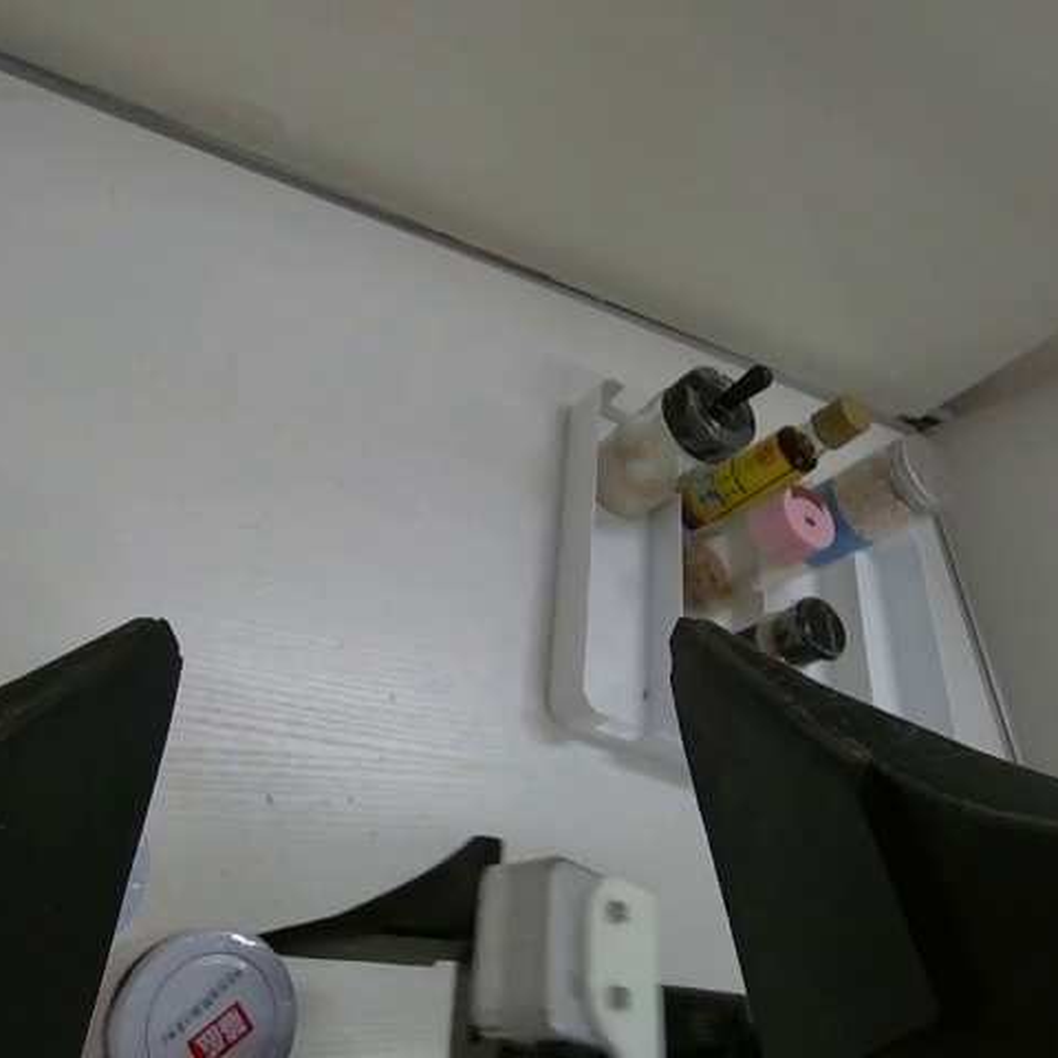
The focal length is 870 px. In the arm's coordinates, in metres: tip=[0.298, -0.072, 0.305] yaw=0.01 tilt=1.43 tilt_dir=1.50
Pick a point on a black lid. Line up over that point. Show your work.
Black lid: at (706, 408)
Where the gripper would land: (110, 876)
Gap right in the image ≈ 0.287 m
Gap up in the image ≈ 0.284 m
Image right, in the arm's axes = (cos(yaw), sin(yaw)) = (cos(0.01), sin(0.01)) = (1.000, 0.010)
Image up, in the arm's axes = (-sin(yaw), cos(yaw)) = (-0.010, 1.000)
Move = gap right × image right + gap up × image up = 0.287 × (1.000, 0.010) + 0.284 × (-0.010, 1.000) = (0.284, 0.287) m
Target = tip + move = (0.298, -0.072) + (0.284, 0.287) = (0.582, 0.215) m
Distance to move = √(0.284² + 0.287²) = 0.404 m
Lined up before moving (within 0.02 m)? 0.404 ≥ 0.02, so no
